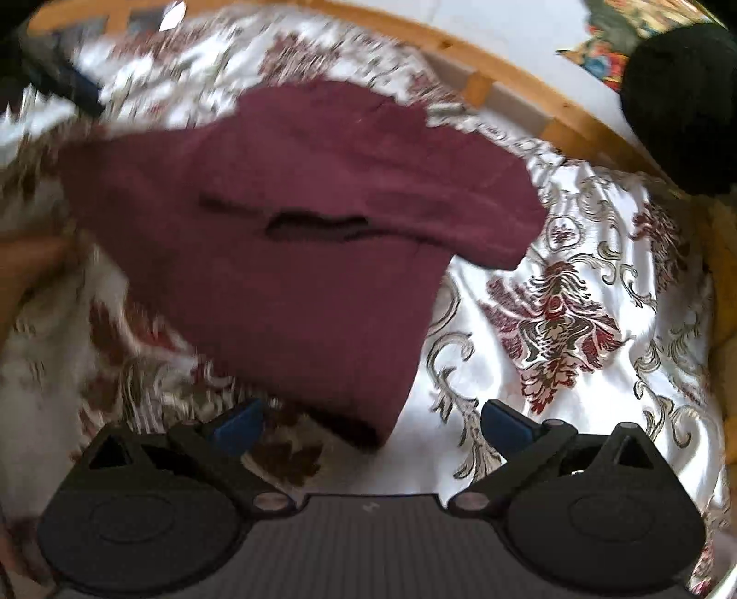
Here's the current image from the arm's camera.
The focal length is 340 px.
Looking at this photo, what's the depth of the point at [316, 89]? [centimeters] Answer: It's roughly 46.4 cm from the lens.
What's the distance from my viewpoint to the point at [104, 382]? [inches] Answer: 5.6 in from the camera.
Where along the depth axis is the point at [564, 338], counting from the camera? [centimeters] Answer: Roughly 25.2 cm from the viewpoint.
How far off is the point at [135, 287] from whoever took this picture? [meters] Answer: That's 0.168 m.
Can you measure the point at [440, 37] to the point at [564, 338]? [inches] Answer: It comes to 26.6 in.
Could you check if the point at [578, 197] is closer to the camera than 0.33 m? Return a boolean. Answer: false
